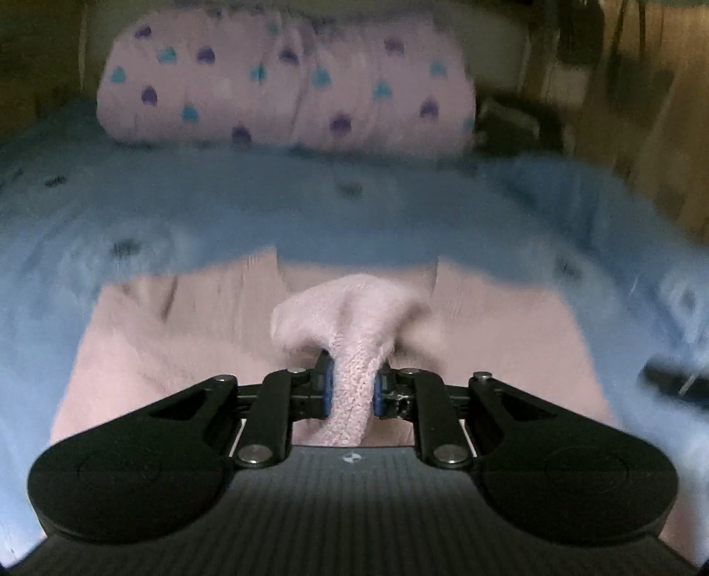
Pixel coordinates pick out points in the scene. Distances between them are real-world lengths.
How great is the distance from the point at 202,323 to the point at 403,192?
427 millimetres

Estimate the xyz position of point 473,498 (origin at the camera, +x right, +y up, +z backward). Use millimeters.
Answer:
(21, -38, -46)

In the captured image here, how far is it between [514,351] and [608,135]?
1.014m

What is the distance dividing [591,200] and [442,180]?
1.118 ft

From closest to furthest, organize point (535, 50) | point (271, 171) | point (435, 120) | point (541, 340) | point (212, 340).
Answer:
point (212, 340)
point (541, 340)
point (271, 171)
point (435, 120)
point (535, 50)

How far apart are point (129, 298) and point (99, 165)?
549 millimetres

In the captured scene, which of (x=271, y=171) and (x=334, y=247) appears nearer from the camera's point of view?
(x=334, y=247)

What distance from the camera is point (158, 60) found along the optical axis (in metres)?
0.485

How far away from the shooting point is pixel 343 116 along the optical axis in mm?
599

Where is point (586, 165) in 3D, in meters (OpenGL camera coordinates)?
(0.587, 0.290, -0.652)

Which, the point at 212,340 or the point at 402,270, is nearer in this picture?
the point at 212,340

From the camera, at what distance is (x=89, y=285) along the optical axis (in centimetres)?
25.5

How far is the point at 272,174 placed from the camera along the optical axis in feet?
1.802

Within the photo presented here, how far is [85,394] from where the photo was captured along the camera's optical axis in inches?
5.74

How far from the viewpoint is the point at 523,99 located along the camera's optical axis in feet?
3.372

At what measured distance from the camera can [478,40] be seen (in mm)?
1025

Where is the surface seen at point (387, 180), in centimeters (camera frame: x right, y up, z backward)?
(6.2, 18.9, -61.0)

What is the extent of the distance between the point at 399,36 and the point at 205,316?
0.691 metres

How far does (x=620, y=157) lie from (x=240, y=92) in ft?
3.539

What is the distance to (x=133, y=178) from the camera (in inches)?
18.92

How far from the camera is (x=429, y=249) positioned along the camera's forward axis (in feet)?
1.341

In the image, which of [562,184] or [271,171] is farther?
[562,184]

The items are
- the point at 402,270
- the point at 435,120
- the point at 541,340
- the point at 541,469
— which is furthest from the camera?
the point at 435,120
